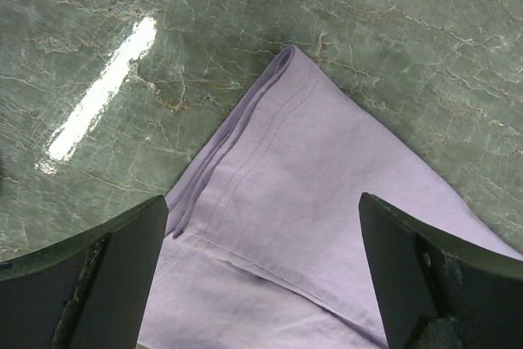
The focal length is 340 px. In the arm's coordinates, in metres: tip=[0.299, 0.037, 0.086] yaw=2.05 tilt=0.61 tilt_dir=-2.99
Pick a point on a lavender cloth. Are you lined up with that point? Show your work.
Lavender cloth: pixel (263, 283)
Spot straight below the gripper: (236, 155)
Error right in the image ≈ 0.017 m
Error up in the image ≈ -0.104 m
Image right, in the arm's axes = (cos(yaw), sin(yaw)) = (cos(2.05), sin(2.05)) = (-0.461, 0.887)
Image up, in the arm's axes = (-sin(yaw), cos(yaw)) = (-0.887, -0.461)
Move = error right * image right + error up * image up = 0.017 * (-0.461, 0.887) + (-0.104) * (-0.887, -0.461) = (0.084, 0.063) m
Target = tip + move = (0.299, 0.037) + (0.084, 0.063) = (0.383, 0.100) m
Distance to move = sqrt(0.084^2 + 0.063^2) = 0.105 m
Lined up (within 0.02 m)? 0.105 >= 0.02, so no
